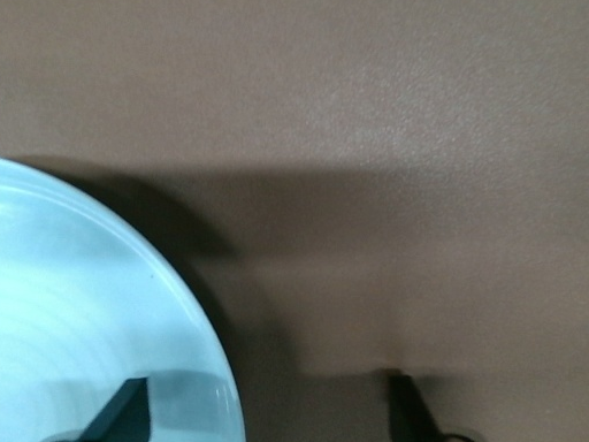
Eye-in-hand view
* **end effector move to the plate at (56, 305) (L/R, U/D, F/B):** left by 7 centimeters, up by 3 centimeters, back by 0 centimeters
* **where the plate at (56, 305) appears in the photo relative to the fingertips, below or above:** above
